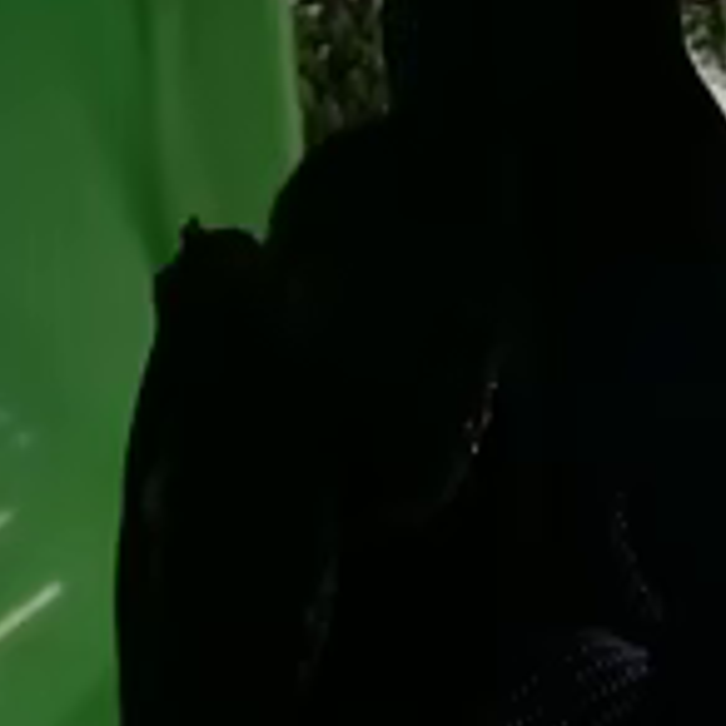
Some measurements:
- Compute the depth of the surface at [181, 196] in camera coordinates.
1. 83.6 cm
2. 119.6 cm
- 2
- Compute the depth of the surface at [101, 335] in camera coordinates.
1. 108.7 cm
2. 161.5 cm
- 1
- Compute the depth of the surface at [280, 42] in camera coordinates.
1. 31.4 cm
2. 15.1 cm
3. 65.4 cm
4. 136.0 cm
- 4
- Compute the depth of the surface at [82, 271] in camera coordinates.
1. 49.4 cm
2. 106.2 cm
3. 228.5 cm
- 2
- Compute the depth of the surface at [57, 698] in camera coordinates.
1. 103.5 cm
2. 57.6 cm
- 1
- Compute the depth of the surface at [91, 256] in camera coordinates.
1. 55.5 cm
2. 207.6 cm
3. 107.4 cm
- 3
